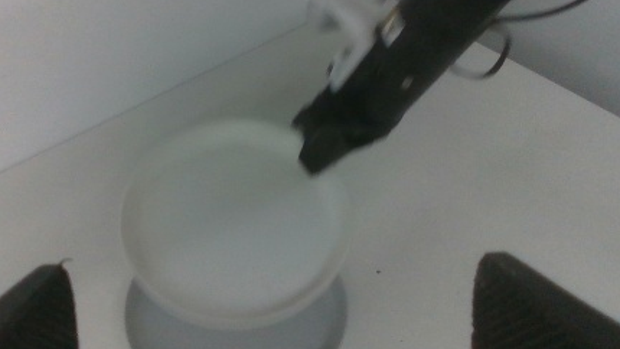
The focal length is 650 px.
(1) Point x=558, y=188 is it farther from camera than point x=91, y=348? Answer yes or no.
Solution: yes
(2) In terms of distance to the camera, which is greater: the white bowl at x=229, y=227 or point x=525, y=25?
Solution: point x=525, y=25
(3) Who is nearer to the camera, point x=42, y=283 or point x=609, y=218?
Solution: point x=42, y=283
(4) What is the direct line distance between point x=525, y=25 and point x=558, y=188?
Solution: 385 mm
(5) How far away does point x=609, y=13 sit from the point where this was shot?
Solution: 864 mm
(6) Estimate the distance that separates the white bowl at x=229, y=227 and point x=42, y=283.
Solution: 434 mm
